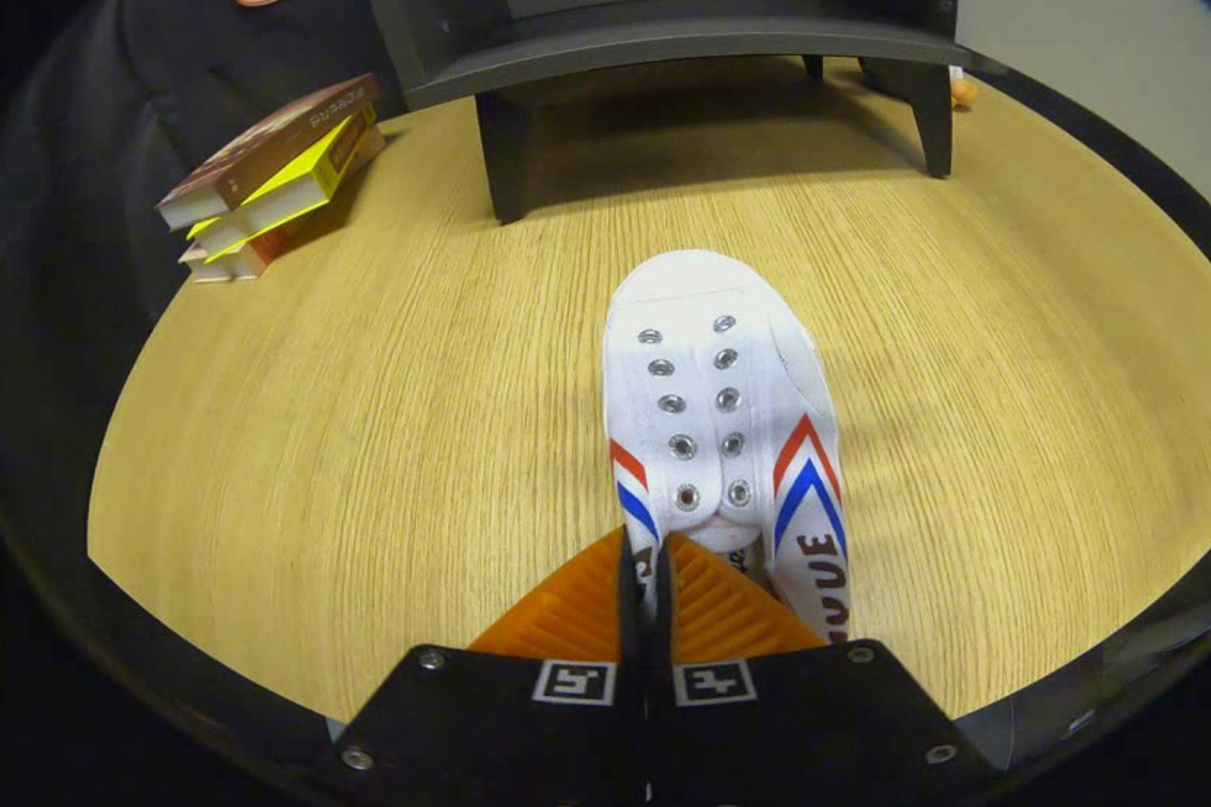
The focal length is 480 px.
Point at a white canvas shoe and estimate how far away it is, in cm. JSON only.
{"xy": [717, 394], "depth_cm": 14.7}
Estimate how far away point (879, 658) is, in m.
0.063
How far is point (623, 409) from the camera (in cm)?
14.8
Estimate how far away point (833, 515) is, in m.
0.124
